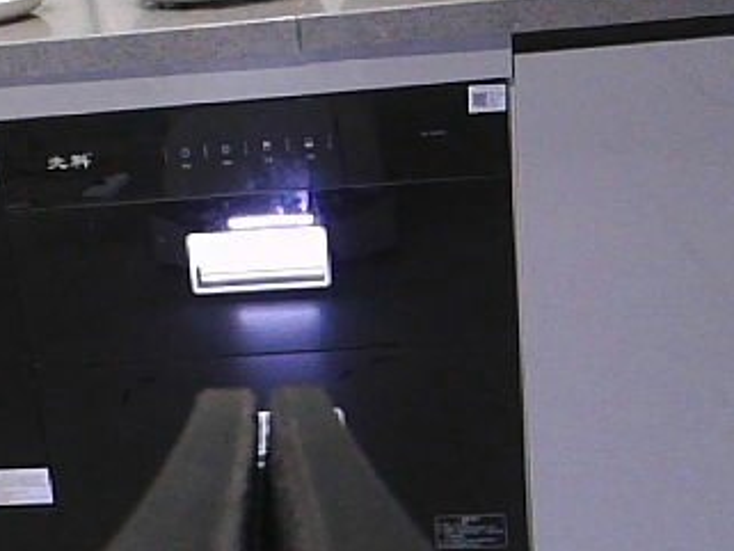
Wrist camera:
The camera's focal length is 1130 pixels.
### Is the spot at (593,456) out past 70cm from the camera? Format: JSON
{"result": true}

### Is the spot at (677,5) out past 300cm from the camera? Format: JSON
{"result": false}

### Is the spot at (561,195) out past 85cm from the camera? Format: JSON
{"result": true}

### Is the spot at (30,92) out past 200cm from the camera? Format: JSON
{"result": false}

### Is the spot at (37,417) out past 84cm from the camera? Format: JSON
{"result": true}

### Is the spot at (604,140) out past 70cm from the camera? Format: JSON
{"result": true}

